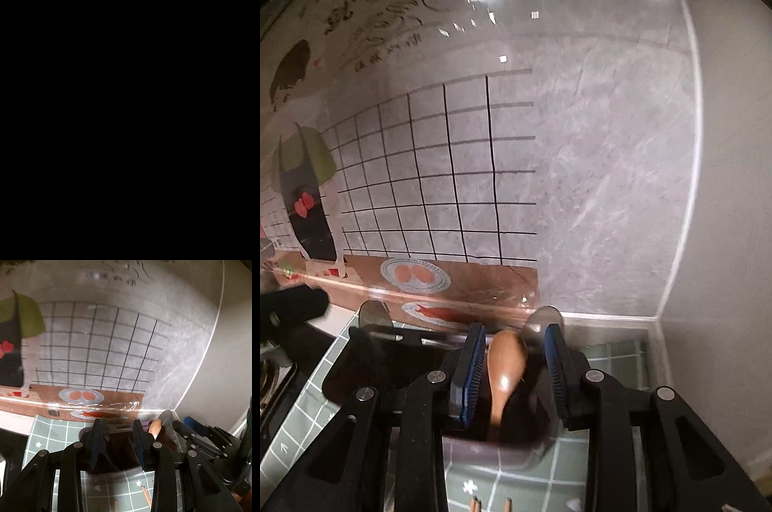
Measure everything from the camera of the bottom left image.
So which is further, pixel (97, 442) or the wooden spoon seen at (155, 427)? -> The wooden spoon seen at (155, 427) is more distant.
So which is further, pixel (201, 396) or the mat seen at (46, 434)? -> Pixel (201, 396) is more distant.
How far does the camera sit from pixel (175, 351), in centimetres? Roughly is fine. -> It's 27 centimetres away.
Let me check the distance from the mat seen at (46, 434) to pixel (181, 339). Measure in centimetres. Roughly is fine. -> Around 42 centimetres.
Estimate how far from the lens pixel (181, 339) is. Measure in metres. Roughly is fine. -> I'd estimate 0.25 metres.
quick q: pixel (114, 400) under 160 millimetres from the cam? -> No.
